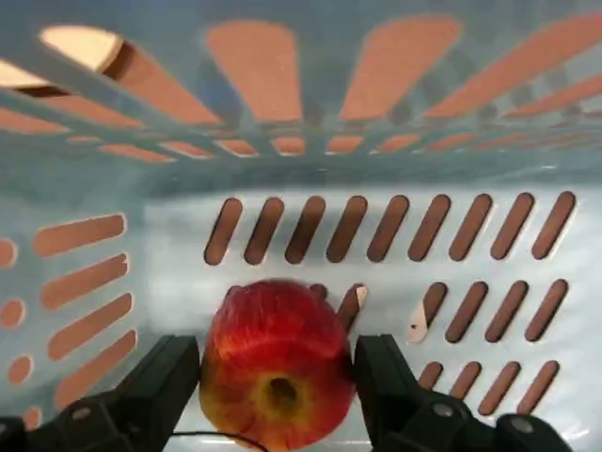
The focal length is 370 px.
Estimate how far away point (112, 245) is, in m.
0.164
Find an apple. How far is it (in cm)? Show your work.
Location: (278, 388)
Edge pixels: (201, 365), (351, 365)
Size in the image = 351 - 201 = 150 px
Real size: about 5.6 cm
Depth = focal length * real size / size in the image = 370 * 5.6 / 150 = 13.8 cm
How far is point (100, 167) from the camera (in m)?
0.149
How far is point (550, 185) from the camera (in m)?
0.187
